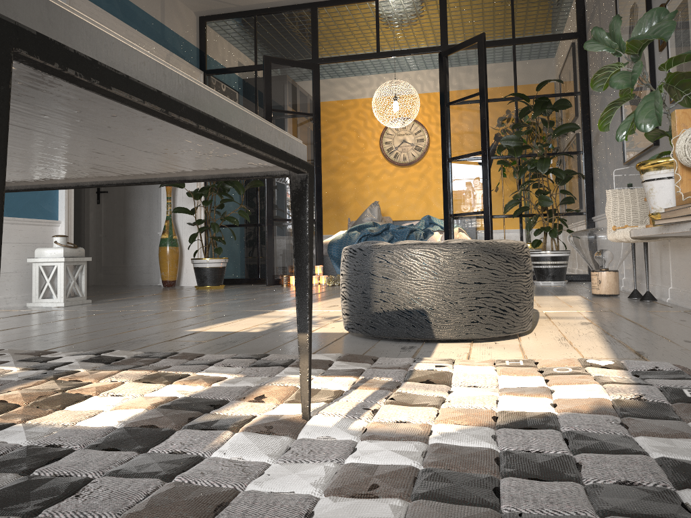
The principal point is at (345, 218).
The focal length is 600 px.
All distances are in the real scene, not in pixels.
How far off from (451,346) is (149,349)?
101cm

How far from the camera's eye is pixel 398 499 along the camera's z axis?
69cm

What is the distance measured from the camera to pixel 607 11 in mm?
4695

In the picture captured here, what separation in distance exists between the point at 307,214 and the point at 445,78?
524cm

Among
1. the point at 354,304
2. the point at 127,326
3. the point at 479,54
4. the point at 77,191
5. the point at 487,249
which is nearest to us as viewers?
the point at 487,249

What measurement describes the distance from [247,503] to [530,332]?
5.67 ft

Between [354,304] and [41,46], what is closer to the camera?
[41,46]

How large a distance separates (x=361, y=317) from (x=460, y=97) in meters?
4.11

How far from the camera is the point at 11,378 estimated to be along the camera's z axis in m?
1.47

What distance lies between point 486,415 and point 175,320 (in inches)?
84.9

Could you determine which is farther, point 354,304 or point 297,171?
point 354,304

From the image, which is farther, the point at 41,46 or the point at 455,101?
the point at 455,101

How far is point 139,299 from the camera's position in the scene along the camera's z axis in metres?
4.49

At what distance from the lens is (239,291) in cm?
528

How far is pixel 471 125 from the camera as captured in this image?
5.64 metres

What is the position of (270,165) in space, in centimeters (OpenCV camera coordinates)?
(-12, -9, 100)

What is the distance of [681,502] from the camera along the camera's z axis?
69 cm

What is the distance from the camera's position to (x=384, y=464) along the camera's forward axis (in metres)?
0.81

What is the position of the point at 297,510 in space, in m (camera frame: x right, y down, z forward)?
(-0.05, 0.33, 0.67)

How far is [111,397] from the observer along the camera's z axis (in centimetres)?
125

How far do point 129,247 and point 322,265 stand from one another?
2.44m

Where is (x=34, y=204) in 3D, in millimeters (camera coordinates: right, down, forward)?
(-2171, -94, 4162)

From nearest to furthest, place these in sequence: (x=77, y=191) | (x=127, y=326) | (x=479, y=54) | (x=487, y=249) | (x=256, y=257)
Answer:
(x=487, y=249), (x=127, y=326), (x=479, y=54), (x=256, y=257), (x=77, y=191)
